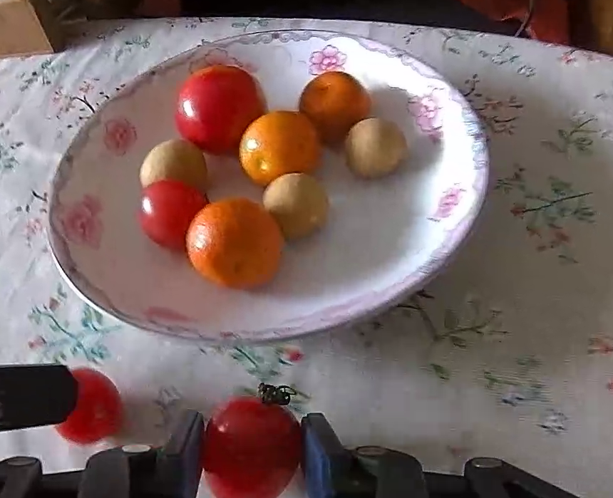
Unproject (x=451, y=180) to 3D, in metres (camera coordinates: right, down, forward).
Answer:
(0.058, -0.028, 0.207)

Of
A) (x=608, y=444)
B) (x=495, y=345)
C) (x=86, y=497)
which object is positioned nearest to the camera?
(x=86, y=497)

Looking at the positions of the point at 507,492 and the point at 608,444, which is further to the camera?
the point at 608,444

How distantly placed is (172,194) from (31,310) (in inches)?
3.41

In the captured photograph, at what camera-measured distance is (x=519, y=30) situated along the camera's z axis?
323 millimetres

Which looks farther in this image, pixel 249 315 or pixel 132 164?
pixel 132 164

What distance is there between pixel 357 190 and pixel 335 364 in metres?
0.079

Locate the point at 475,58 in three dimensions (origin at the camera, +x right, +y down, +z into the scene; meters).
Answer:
(0.102, -0.115, 0.293)

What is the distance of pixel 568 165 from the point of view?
0.235 metres

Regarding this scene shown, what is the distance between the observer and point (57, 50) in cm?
36.1

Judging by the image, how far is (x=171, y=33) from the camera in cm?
35.4

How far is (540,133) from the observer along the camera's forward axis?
250 millimetres

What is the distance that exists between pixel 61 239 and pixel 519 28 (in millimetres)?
314

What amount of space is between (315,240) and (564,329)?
10.5cm

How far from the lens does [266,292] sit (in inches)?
7.89

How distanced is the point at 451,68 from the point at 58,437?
0.277 m

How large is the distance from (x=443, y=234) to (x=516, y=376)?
0.057 metres

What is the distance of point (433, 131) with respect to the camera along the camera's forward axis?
0.229m

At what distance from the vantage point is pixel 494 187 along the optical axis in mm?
232

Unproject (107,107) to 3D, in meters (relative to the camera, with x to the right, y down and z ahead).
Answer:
(-0.098, -0.073, 0.247)

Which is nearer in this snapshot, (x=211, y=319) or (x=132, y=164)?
(x=211, y=319)

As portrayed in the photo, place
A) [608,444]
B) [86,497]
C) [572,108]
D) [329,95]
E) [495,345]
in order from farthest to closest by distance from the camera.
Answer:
[572,108] → [329,95] → [495,345] → [608,444] → [86,497]

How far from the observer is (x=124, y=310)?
0.573 ft
